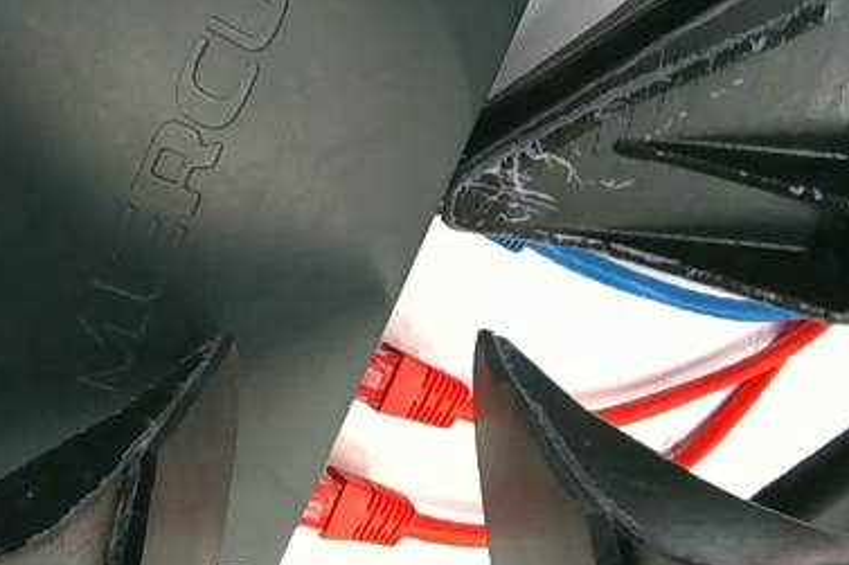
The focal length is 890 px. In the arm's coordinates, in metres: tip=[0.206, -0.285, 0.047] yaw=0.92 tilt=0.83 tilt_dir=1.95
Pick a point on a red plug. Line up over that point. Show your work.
Red plug: at (404, 388)
Going straight down, the gripper lands at: (312, 339)
Error right in the image ≈ 0.024 m
Error up in the image ≈ -0.017 m
Image right, in the arm's axes = (cos(yaw), sin(yaw)) = (cos(0.92), sin(0.92)) = (0.606, 0.796)
Image up, in the arm's axes = (-sin(yaw), cos(yaw)) = (-0.796, 0.606)
Move = error right · image right + error up · image up = 0.024 · (0.606, 0.796) + (-0.017) · (-0.796, 0.606) = (0.028, 0.009) m
Goal = tip + move = (0.206, -0.285) + (0.028, 0.009) = (0.234, -0.276) m
Length of the move = √(0.028² + 0.009²) = 0.029 m
Lined up already (within 0.02 m)? 0.029 ≥ 0.02, so no
